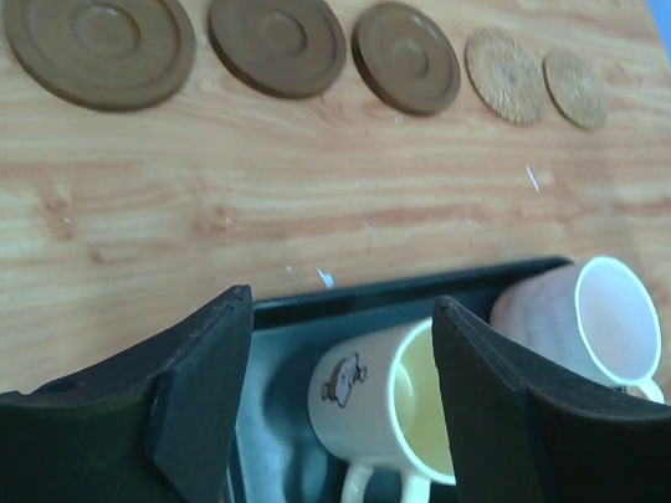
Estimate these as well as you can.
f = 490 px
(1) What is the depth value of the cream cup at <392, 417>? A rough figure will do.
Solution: 22cm.
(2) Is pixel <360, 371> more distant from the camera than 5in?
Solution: Yes.
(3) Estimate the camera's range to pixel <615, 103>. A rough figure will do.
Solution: 58cm.
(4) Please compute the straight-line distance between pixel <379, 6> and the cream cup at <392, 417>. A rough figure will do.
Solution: 35cm.
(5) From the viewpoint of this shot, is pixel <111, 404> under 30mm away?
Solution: No.
